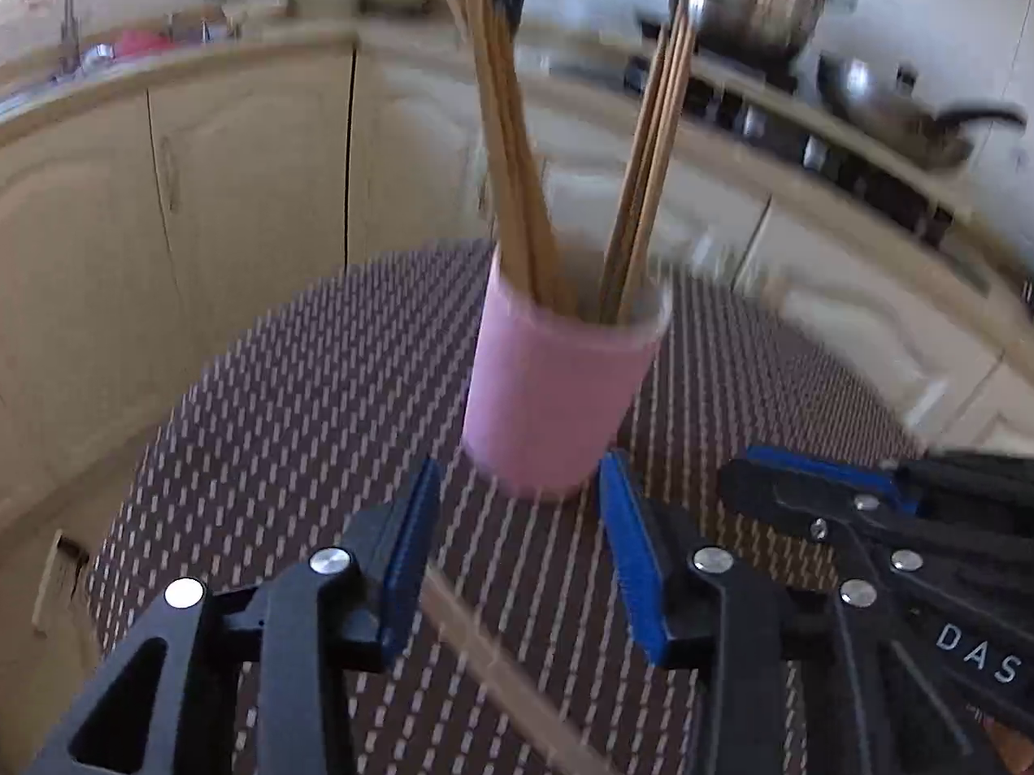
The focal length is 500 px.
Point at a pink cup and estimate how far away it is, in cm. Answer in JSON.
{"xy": [555, 384], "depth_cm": 19.4}
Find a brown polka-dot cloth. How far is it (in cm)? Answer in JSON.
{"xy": [311, 421], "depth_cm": 25.7}
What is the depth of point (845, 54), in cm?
78.2
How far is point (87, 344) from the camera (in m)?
0.629
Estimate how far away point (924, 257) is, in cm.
47.2
